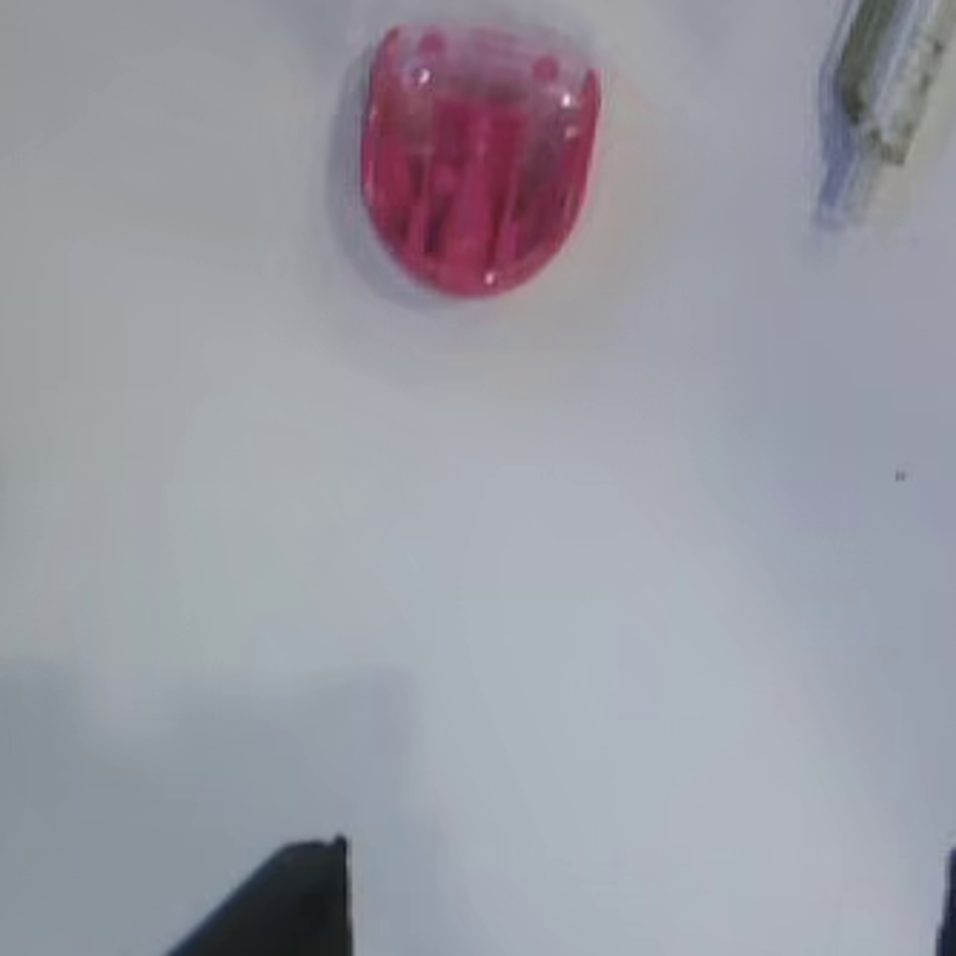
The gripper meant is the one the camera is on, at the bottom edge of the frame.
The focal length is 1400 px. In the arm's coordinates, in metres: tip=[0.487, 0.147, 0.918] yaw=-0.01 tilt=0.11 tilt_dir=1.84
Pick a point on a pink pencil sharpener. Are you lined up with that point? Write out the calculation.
Pink pencil sharpener: pixel (482, 115)
Going straight down, the gripper lands at: (661, 547)
Gap right in the image ≈ -0.030 m
Gap up in the image ≈ 0.074 m
Image right, in the arm's axes = (cos(yaw), sin(yaw)) = (cos(-0.01), sin(-0.01)) = (1.000, -0.010)
Image up, in the arm's axes = (-sin(yaw), cos(yaw)) = (0.010, 1.000)
Move = gap right · image right + gap up · image up = -0.030 · (1.000, -0.010) + 0.074 · (0.010, 1.000) = (-0.029, 0.074) m
Target = tip + move = (0.487, 0.147) + (-0.029, 0.074) = (0.458, 0.221) m
Distance to move = √((-0.029)² + 0.074²) = 0.079 m
Lined up (within 0.02 m)? 0.079 ≥ 0.02, so no
